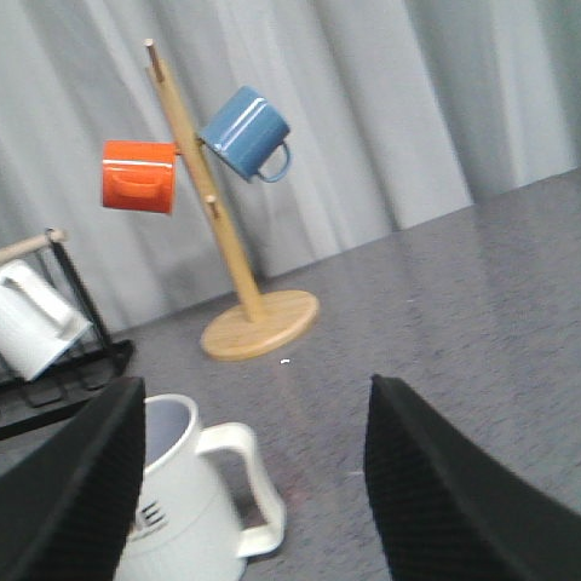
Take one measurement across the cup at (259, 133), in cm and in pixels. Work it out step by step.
Real span ≈ 7.0 cm
Edges: (230, 166), (278, 113)
Apparent span = √((278 - 230)² + (166 - 113)²) = 72 px
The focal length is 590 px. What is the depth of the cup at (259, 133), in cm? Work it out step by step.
Distance = focal length × real span / apparent span = 590 × 7.0 / 72 = 57.4 cm
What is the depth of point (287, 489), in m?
0.394
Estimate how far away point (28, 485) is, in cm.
7.5
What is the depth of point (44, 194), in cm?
75.8
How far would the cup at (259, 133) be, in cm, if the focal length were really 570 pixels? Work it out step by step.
Distance = focal length × real span / apparent span = 570 × 7.0 / 72 = 55.4 cm
